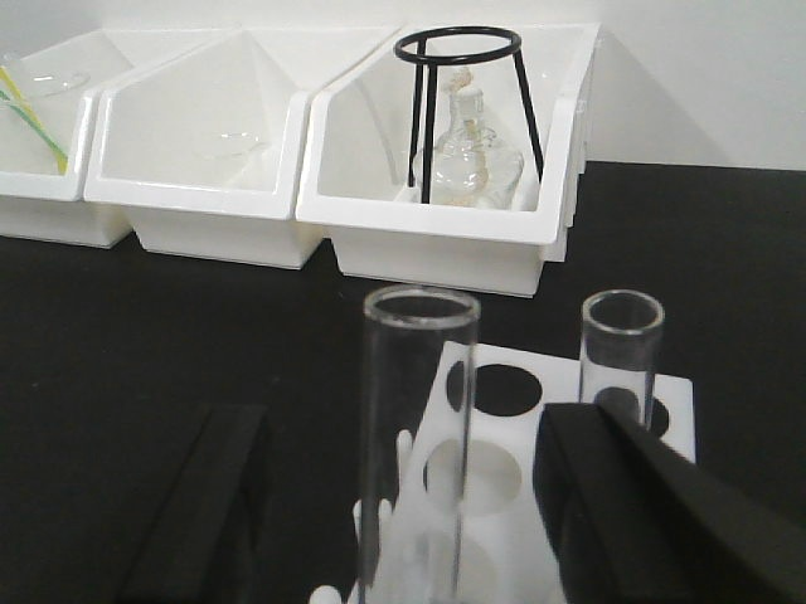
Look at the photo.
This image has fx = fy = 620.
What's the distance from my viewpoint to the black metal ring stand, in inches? It's roughly 17.0 in from the lens.
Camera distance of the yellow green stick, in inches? I'd say 20.2 in.
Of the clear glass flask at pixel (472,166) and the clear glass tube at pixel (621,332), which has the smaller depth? Closer: the clear glass tube
